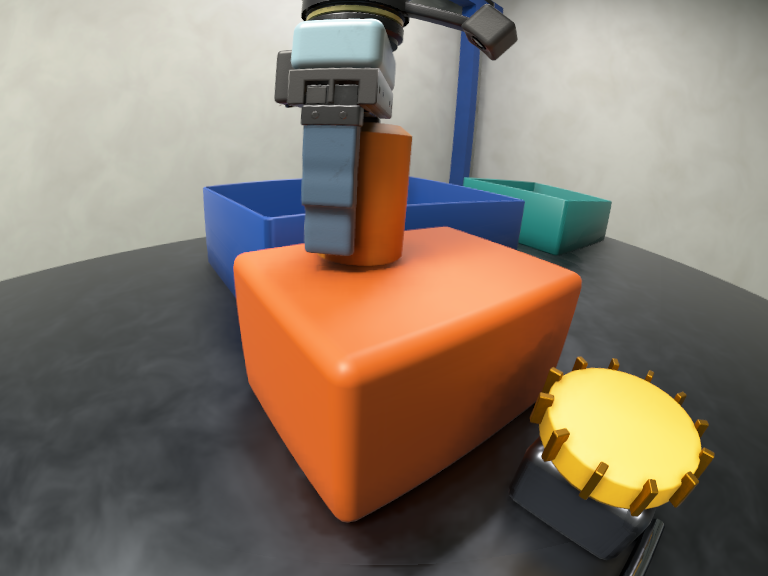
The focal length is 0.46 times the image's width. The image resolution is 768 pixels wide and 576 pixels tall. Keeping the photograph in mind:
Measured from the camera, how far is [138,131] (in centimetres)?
154.1

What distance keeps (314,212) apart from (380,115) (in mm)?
89

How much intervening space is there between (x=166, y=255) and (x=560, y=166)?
308.8cm

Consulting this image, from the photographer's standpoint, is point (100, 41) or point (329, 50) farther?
point (100, 41)

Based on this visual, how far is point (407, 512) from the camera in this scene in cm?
18.3

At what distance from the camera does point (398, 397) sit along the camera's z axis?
146 mm

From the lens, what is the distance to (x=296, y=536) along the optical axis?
0.161 meters

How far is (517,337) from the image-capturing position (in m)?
0.197

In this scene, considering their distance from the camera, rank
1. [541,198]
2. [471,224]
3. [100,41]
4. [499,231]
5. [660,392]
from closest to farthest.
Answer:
[660,392]
[471,224]
[499,231]
[541,198]
[100,41]

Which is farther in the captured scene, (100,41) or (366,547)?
(100,41)

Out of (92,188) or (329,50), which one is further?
(92,188)

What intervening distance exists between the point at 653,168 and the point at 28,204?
4209 mm

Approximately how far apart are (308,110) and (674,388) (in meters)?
0.437

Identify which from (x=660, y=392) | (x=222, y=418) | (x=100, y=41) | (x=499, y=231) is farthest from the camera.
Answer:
(x=100, y=41)

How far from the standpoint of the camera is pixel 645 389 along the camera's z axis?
0.587ft

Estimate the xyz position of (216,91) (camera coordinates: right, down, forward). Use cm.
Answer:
(-101.7, -119.3, 174.6)

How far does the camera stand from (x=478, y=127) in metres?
3.289

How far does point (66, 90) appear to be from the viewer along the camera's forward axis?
1149mm

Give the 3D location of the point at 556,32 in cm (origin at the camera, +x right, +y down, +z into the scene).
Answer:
(155.3, -230.0, 232.6)

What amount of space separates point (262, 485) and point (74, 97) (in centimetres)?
224.1

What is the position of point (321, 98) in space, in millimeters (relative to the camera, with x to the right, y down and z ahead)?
(-32, -98, 163)

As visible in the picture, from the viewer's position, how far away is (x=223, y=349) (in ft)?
1.072

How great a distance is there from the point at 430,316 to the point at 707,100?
308.2 centimetres
